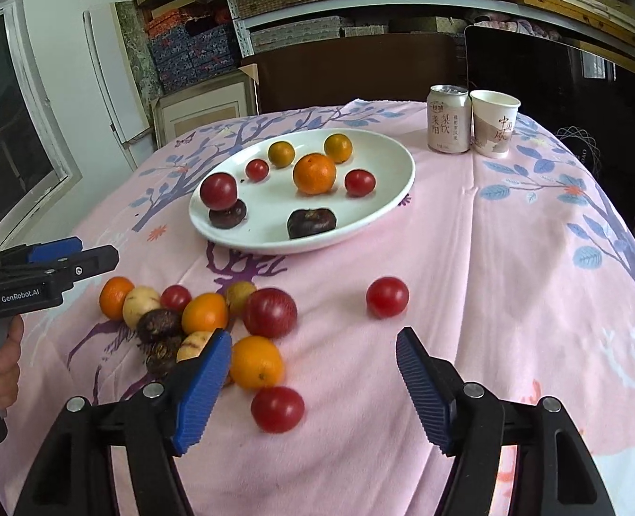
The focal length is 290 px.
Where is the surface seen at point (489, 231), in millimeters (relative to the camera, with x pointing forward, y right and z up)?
(237, 159, 25)

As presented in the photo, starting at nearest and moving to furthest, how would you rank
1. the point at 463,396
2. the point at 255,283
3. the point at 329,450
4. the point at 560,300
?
the point at 463,396 → the point at 329,450 → the point at 560,300 → the point at 255,283

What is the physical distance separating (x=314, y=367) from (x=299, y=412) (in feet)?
0.129

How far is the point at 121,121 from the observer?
112.7 centimetres

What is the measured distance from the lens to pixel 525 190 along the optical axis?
0.267 meters

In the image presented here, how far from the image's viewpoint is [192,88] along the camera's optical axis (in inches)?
44.82

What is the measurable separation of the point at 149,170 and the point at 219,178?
380 mm

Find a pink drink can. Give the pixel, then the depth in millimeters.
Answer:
[447, 124], 329 millimeters

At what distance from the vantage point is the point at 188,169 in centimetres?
47.7

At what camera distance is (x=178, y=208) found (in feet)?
1.227

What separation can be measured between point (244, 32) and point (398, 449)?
141.8 cm

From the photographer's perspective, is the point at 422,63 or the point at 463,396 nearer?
the point at 463,396

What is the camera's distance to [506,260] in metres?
0.207

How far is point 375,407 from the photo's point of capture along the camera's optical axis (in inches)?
6.13

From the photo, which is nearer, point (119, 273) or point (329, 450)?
point (329, 450)

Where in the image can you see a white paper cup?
(495, 130)

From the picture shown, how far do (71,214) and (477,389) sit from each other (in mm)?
1496

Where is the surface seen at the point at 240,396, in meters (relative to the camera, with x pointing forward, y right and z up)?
(0.175, -0.051, -0.093)

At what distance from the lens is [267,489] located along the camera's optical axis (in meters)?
0.127
